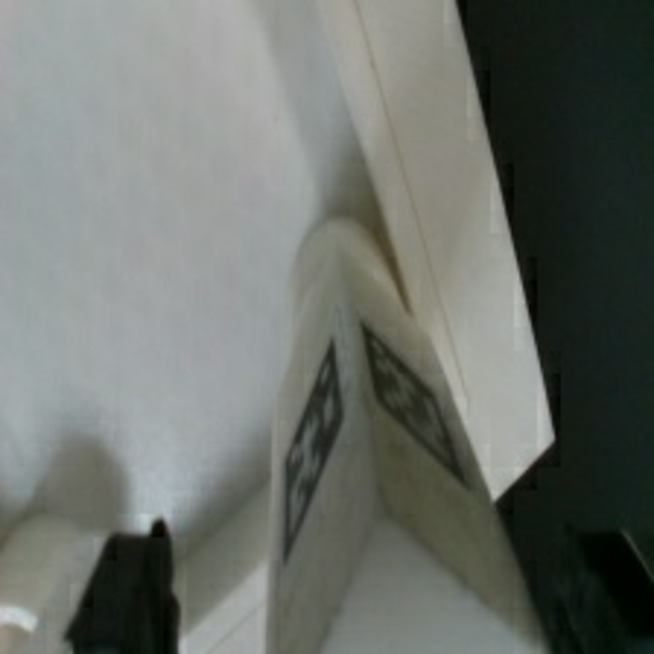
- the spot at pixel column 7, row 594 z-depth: 13 centimetres
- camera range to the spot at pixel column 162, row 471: 15 centimetres
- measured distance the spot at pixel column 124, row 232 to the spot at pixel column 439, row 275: 9 centimetres
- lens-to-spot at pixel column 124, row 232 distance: 14 centimetres
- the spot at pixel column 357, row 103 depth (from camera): 11 centimetres
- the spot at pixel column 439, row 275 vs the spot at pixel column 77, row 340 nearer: the spot at pixel column 439, row 275
